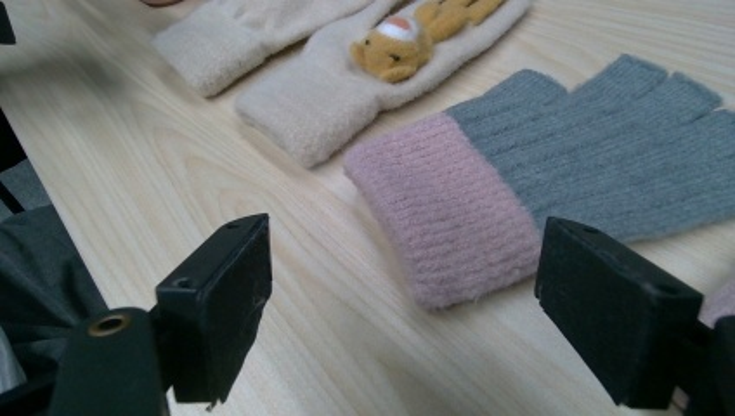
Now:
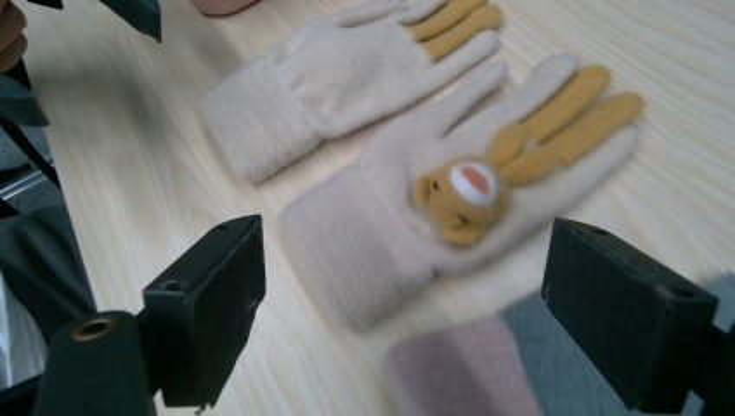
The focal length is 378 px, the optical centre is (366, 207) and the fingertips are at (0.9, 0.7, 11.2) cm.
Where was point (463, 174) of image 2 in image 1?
[388, 22]
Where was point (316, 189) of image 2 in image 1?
[265, 77]
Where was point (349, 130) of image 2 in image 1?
[289, 41]
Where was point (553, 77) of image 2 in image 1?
out of view
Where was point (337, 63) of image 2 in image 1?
out of view
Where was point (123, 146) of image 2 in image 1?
[82, 102]
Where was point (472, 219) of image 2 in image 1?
[402, 55]
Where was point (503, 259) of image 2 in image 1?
[435, 92]
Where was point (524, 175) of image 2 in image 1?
[442, 28]
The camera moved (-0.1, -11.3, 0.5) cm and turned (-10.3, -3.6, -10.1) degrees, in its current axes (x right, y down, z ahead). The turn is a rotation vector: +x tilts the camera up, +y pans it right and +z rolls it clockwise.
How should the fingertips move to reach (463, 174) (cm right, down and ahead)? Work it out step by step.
Same point in image 1: (388, 22)
Lens distortion: small
Without the rotation = (388, 22) rotated by (10.3, 3.6, 10.1) degrees = (458, -63)
Shift in y = -63 - 174 = -237 px
Pixels from centre = -63 - 207 = -270 px
Depth = (focal length · move down - pixels from centre · move ahead) / shift = (378 · (-11.3) - (-270) · 0.5) / (-237) = (-4271.4 - (-135)) / (-237) = -4136.4 / (-237) = 17.5 cm
Right of the camera = (x - centre x) · depth / focal length = (463 - 366) · 17.5 / 378 = 4.5 cm
Down from the camera = (y - centre y) · depth / focal length = (174 - 207) · 17.5 / 378 = -1.5 cm
Offset = (right, down, depth) - fingertips = (4.5, -1.5, 17.5) - (0.9, 0.7, 11.2) = (3.6, -2.2, 6.3) cm
Between the fingers? no
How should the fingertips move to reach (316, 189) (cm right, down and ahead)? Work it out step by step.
Same point in image 1: (265, 77)
Lens distortion: small
Without the rotation = (265, 77) rotated by (10.3, 3.6, 10.1) degrees = (315, -18)
Shift in y = -18 - 189 = -207 px
Pixels from centre = -18 - 207 = -225 px
Depth = (focal length · move down - pixels from centre · move ahead) / shift = (378 · (-11.3) - (-225) · 0.5) / (-207) = (-4271.4 - (-112.5)) / (-207) = -4158.9 / (-207) = 20.1 cm
Right of the camera = (x - centre x) · depth / focal length = (316 - 366) · 20.1 / 378 = -2.7 cm
Down from the camera = (y - centre y) · depth / focal length = (189 - 207) · 20.1 / 378 = -1.0 cm
Offset = (right, down, depth) - fingertips = (-2.7, -1.0, 20.1) - (0.9, 0.7, 11.2) = (-3.6, -1.7, 8.9) cm
Between the fingers? no
